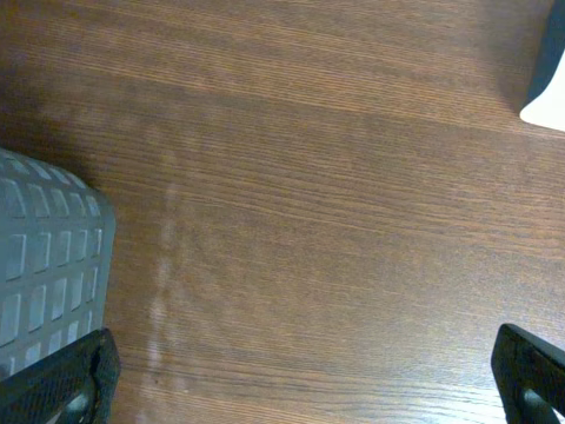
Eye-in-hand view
Question: Fingertips to the grey basket seen at (22, 224), what's the distance (centimeters)? Digits only.
Answer: 19.5

